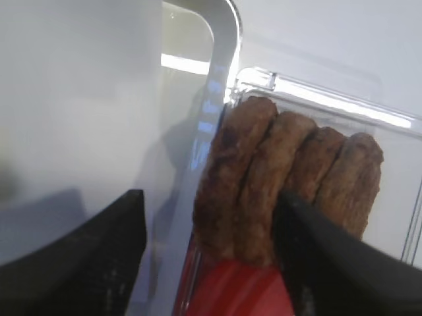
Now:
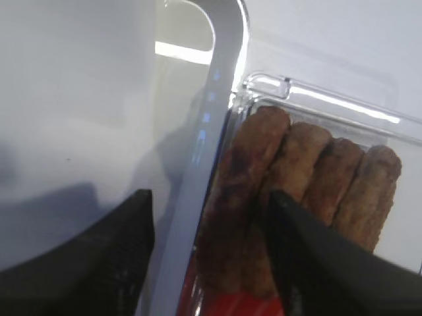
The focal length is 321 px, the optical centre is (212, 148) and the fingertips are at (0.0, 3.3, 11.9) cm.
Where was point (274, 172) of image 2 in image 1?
[261, 150]
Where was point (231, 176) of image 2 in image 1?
[221, 150]
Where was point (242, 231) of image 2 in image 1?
[234, 200]
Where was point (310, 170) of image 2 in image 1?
[293, 150]
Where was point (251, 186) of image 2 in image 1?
[240, 158]
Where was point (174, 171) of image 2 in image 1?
[178, 159]
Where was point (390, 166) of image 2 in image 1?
[368, 148]
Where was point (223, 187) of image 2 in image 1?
[215, 158]
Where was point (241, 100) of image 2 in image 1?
[235, 93]
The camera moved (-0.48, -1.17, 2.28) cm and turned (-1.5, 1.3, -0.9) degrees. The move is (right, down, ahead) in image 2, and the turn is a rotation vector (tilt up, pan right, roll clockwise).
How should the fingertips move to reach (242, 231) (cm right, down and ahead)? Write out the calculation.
Match in image 1: (234, 200)
Lens distortion: small
With the camera's turn undone = (234, 200) rotated by (1.5, -1.3, 0.9) degrees = (226, 192)
Disparity in y = 192 - 231 = -39 px
Pixels from centre = 192 - 148 = 44 px
Depth = (focal length · move down - pixels from centre · move ahead) / disparity = (321 · (-1.17) - 44 · 2.28) / (-39) = (-375.57 - 100.32) / (-39) = -475.89 / (-39) = 12.2 cm
Right of the camera = (x - centre x) · depth / focal length = (242 - 212) · 12.2 / 321 = 1.1 cm
Down from the camera = (y - centre y) · depth / focal length = (231 - 148) · 12.2 / 321 = 3.2 cm
From the fingertips = (right, down, depth) - fingertips = (1.1, 3.2, 12.2) - (0.0, 3.3, 11.9) = (1.1, -0.1, 0.3) cm
Would closing now pinch that exact spot? yes
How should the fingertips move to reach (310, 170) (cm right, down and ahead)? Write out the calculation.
Match in image 1: (293, 150)
Lens distortion: small
With the camera's turn undone = (293, 150) rotated by (1.5, -1.3, 0.9) degrees = (285, 143)
Disparity in y = 143 - 170 = -27 px
Pixels from centre = 143 - 148 = -5 px
Depth = (focal length · move down - pixels from centre · move ahead) / disparity = (321 · (-1.17) - (-5) · 2.28) / (-27) = (-375.57 - (-11.4)) / (-27) = -364.17 / (-27) = 13.5 cm
Right of the camera = (x - centre x) · depth / focal length = (310 - 212) · 13.5 / 321 = 4.1 cm
Down from the camera = (y - centre y) · depth / focal length = (170 - 148) · 13.5 / 321 = 0.9 cm
From the fingertips = (right, down, depth) - fingertips = (4.1, 0.9, 13.5) - (0.0, 3.3, 11.9) = (4.1, -2.4, 1.6) cm
Would closing now pinch that exact spot? no
